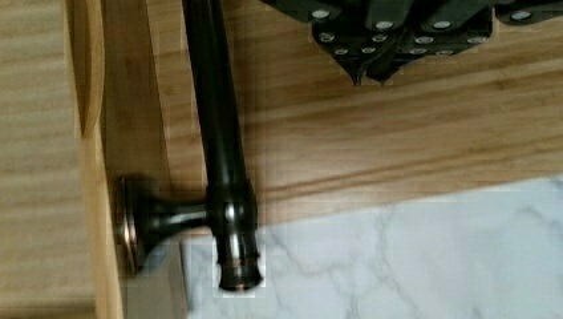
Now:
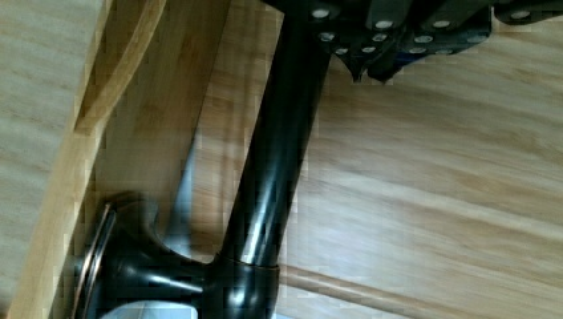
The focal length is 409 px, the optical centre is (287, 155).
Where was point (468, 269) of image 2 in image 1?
[325, 151]
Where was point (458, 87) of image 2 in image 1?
[274, 29]
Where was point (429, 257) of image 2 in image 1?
[297, 153]
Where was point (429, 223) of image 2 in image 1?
[289, 131]
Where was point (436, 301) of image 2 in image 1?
[312, 181]
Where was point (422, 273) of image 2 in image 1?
[297, 166]
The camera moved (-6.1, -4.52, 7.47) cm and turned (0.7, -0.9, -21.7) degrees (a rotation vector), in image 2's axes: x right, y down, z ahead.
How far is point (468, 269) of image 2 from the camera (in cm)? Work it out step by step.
Same point in image 1: (325, 151)
Lens distortion: small
Corrected for the turn = (325, 151) rotated by (-0.7, 0.9, 21.7) degrees = (329, 171)
Disparity in x = 329 - 468 = -139 px
Pixels from centre = 329 - 287 = 42 px
Depth = (focal length * move right - pixels from centre * move ahead) / disparity = (409 * (-6.1) - 42 * 7.47) / (-139) = (-2494.9 - 313.74) / (-139) = -2808.64 / (-139) = 20.2 cm
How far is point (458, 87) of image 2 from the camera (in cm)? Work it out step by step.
Same point in image 1: (274, 29)
Lens distortion: small
Corrected for the turn = (274, 29) rotated by (-0.7, 0.9, 21.7) degrees = (327, 40)
Disparity in x = 327 - 458 = -131 px
Pixels from centre = 327 - 287 = 40 px
Depth = (focal length * move right - pixels from centre * move ahead) / disparity = (409 * (-6.1) - 40 * 7.47) / (-131) = (-2494.9 - 298.8) / (-131) = -2793.7 / (-131) = 21.3 cm
